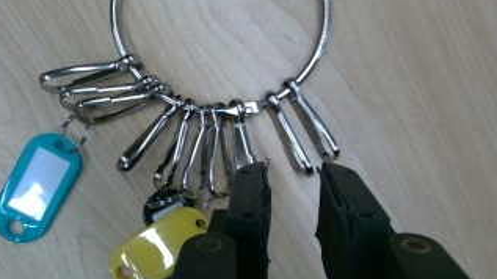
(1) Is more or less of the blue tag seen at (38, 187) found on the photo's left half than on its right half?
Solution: more
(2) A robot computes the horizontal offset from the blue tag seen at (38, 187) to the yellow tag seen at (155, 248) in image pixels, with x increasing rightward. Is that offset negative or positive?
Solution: positive
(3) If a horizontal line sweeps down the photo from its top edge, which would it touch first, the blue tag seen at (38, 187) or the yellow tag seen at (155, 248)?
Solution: the blue tag
